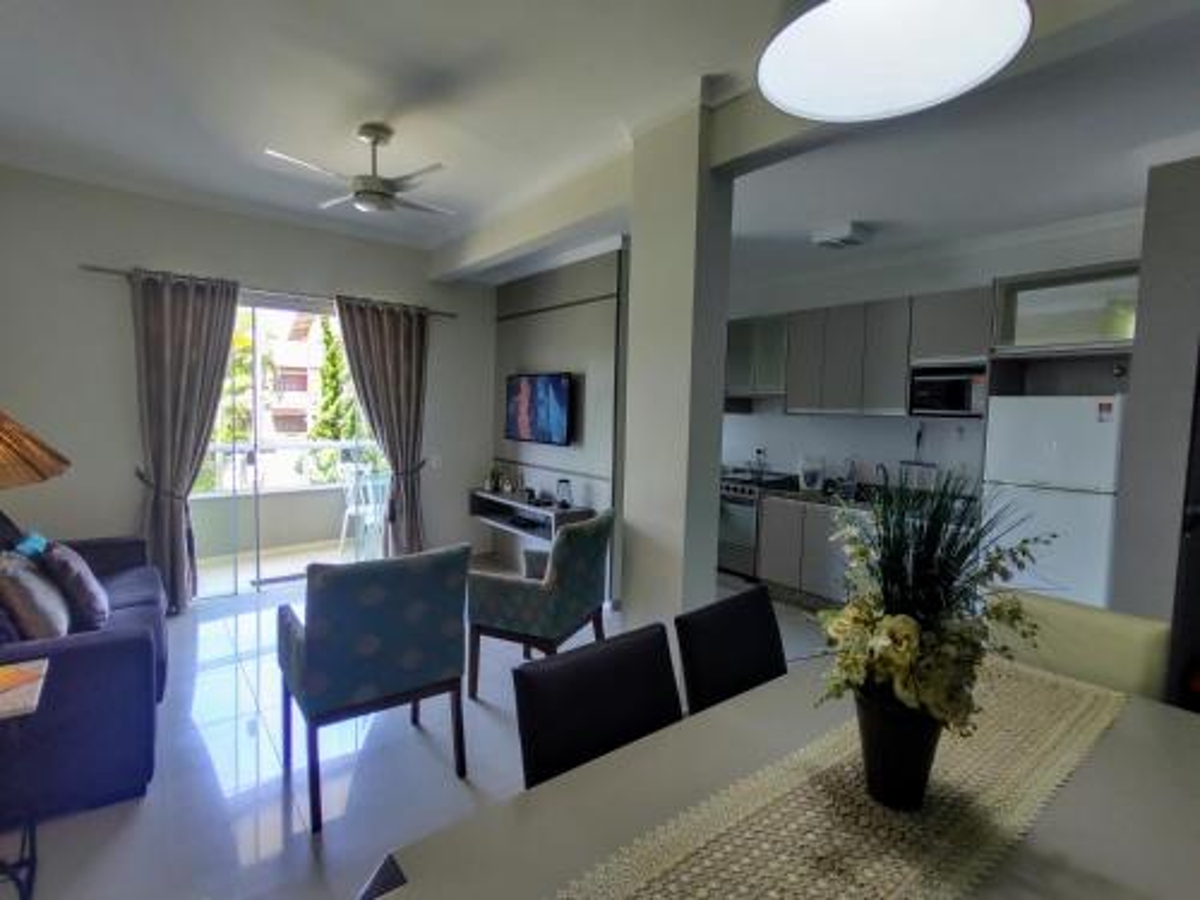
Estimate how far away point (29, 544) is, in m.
2.748
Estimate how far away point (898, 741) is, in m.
1.061
